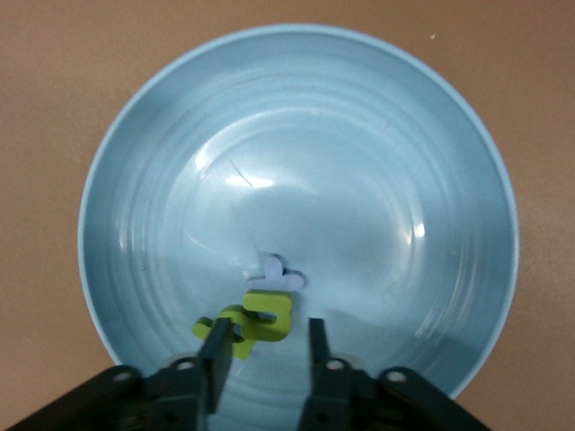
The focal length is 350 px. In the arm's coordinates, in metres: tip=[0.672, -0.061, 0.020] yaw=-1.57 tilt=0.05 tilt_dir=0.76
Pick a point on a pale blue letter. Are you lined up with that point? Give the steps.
Pale blue letter: at (277, 272)
Spot straight below the gripper: (270, 341)
Error right in the picture ≈ 0.004 m
Error up in the picture ≈ 0.034 m
Picture right, in the arm's axes = (cos(yaw), sin(yaw)) = (cos(-1.57), sin(-1.57)) = (0.001, -1.000)
Picture up, in the arm's axes = (-sin(yaw), cos(yaw)) = (1.000, 0.001)
Move = error right × picture right + error up × picture up = 0.004 × (0.001, -1.000) + 0.034 × (1.000, 0.001) = (0.034, -0.004) m
New position = tip + move = (0.672, -0.061) + (0.034, -0.004) = (0.706, -0.065) m
Distance to move = √(0.034² + (-0.004)²) = 0.034 m
Lined up (within 0.02 m)? 0.034 ≥ 0.02, so no
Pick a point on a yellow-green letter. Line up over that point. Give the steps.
Yellow-green letter: at (259, 323)
Spot straight below the gripper: (270, 341)
Error right in the picture ≈ -0.005 m
Error up in the picture ≈ 0.009 m
Picture right, in the arm's axes = (cos(yaw), sin(yaw)) = (cos(-1.57), sin(-1.57)) = (0.001, -1.000)
Picture up, in the arm's axes = (-sin(yaw), cos(yaw)) = (1.000, 0.001)
Move = error right × picture right + error up × picture up = -0.005 × (0.001, -1.000) + 0.009 × (1.000, 0.001) = (0.009, 0.005) m
New position = tip + move = (0.672, -0.061) + (0.009, 0.005) = (0.681, -0.056) m
Distance to move = √(0.009² + 0.005²) = 0.010 m
Lined up to begin with (within 0.02 m)? 0.010 < 0.02, so yes
